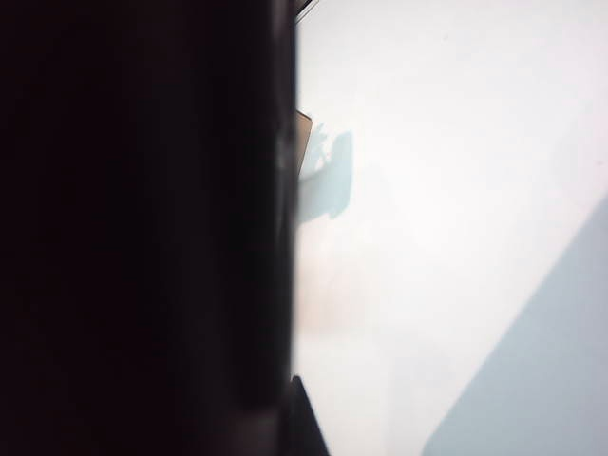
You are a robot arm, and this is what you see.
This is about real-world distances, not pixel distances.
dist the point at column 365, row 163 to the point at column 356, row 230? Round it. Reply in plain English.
Estimated: 5 cm.
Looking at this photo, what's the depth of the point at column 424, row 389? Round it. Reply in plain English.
The depth is 20 cm.
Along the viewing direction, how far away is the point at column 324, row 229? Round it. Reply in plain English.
Depth: 33 cm.
